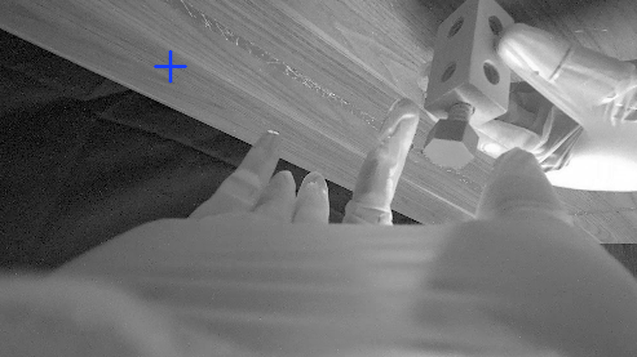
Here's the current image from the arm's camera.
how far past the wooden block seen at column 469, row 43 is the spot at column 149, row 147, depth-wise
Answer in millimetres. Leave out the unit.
373
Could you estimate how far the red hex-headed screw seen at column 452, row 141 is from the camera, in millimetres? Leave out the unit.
139
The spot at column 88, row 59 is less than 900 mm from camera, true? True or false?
true
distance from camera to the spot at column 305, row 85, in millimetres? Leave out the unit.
396
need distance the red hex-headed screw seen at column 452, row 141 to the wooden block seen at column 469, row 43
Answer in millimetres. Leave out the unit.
47
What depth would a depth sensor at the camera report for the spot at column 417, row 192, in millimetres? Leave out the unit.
647
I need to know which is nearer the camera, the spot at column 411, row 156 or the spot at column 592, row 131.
spot at column 592, row 131
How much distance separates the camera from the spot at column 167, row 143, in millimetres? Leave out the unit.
532
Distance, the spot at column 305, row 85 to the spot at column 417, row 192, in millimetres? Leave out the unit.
381
